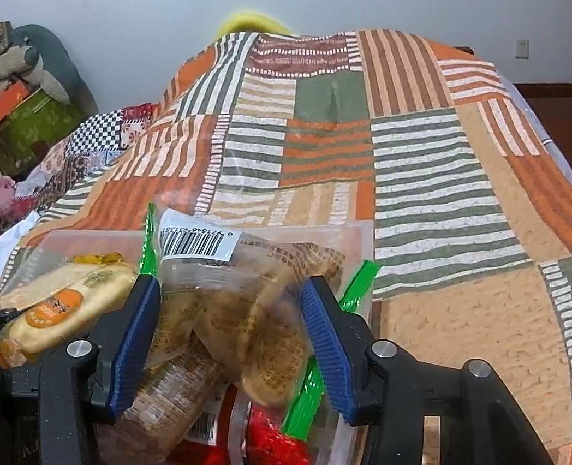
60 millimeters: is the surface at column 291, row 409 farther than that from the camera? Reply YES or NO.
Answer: YES
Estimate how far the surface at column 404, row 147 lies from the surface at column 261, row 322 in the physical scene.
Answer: 33.0 centimeters
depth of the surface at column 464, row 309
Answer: 18.8 centimeters
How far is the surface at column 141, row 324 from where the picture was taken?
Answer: 8.7 centimeters
